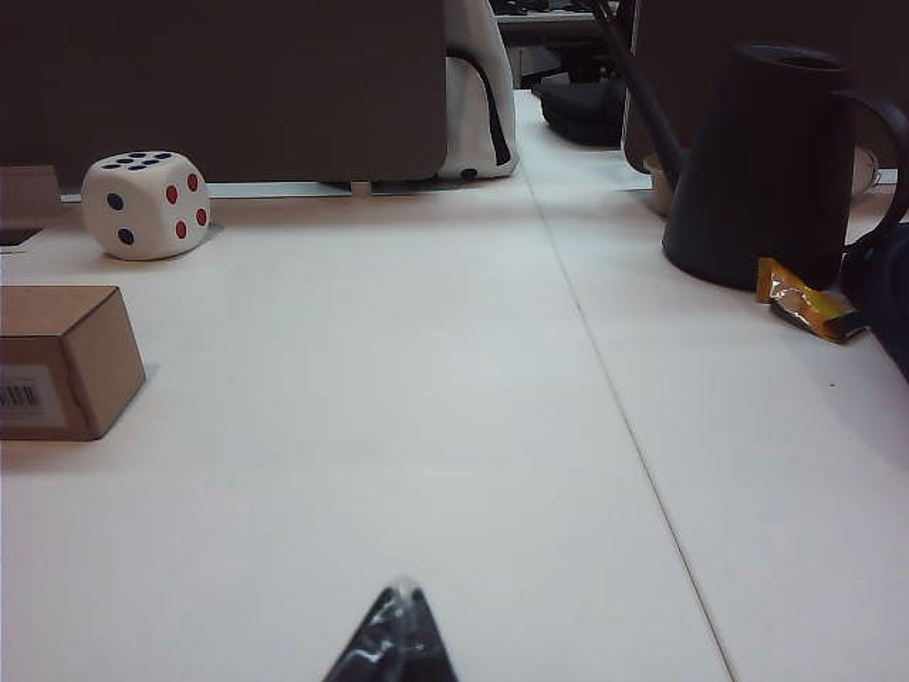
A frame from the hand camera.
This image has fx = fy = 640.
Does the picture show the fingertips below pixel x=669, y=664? No.
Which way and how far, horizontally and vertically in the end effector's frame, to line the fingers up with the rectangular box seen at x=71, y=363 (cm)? Go 20.2 cm left and 10.8 cm down.
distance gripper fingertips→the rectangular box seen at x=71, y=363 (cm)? I estimate 31.8 cm.
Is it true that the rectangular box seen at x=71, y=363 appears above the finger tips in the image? Yes.
